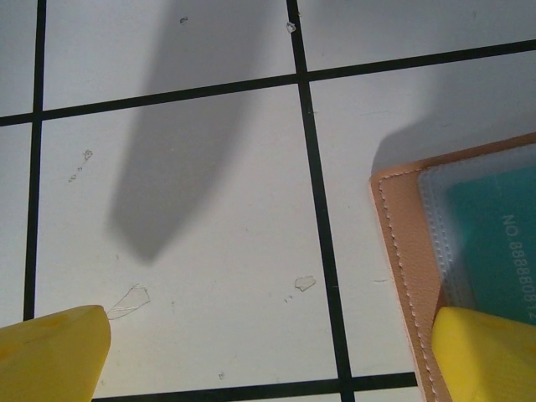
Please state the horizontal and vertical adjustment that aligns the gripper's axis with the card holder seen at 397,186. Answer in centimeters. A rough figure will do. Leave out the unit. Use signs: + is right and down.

[4, -3]

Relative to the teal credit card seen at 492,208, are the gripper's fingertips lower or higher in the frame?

lower

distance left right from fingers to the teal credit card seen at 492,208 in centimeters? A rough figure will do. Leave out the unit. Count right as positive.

6

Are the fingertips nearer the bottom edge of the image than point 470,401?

no

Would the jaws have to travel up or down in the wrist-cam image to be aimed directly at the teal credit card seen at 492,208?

up

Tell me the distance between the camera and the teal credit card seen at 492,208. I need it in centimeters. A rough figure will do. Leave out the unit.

10

